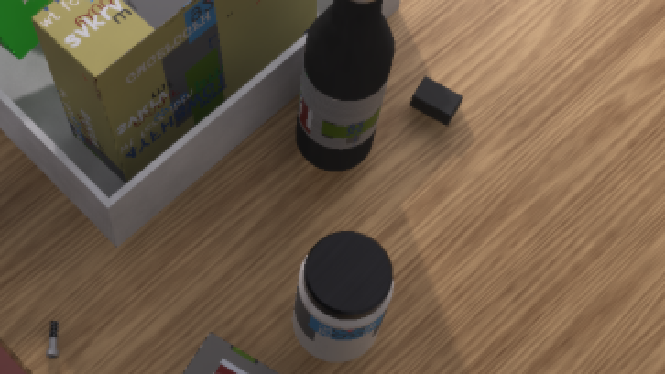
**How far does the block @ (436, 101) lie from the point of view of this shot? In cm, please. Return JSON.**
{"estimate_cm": 99.2}

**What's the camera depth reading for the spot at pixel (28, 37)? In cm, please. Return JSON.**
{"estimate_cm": 90.9}

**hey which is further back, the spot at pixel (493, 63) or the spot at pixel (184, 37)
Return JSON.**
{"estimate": "spot at pixel (493, 63)"}

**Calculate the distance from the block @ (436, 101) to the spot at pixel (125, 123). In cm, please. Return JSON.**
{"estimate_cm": 24.7}

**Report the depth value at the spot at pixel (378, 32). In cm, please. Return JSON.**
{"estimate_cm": 83.3}

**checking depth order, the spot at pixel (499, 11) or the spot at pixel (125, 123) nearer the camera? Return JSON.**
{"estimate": "spot at pixel (125, 123)"}

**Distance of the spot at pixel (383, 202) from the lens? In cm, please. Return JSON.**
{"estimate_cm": 97.4}

